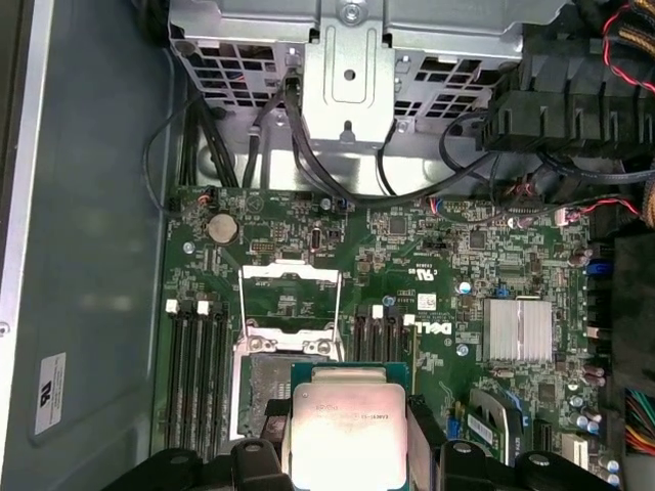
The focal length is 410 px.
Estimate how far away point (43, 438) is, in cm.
16.4
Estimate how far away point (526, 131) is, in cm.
22.1
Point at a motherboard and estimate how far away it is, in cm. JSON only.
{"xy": [476, 306], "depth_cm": 28.7}
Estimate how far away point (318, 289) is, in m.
0.28
